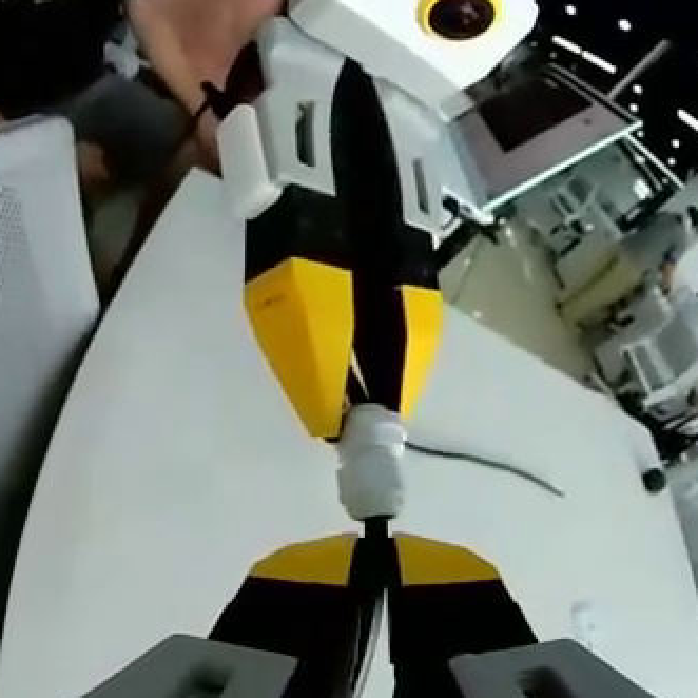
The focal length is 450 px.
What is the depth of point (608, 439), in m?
0.766
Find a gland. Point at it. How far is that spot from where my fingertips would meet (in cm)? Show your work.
Where the fingertips would meet: at (372, 521), depth ≈ 12.5 cm
Gland: at (374, 460), depth ≈ 11.6 cm
Ahead = object depth − fingertip depth = 11.6 − 12.5 = -0.9 cm
Right of the fingertips ≈ 0.0 cm
Down from the fingertips ≈ -2.3 cm
Straight-line distance = √(ahead² + right² + down²) = √((-0.9)² + 0.0² + (-2.3)²) = 2.5 cm
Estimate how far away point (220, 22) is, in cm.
15.3
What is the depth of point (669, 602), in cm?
56.3
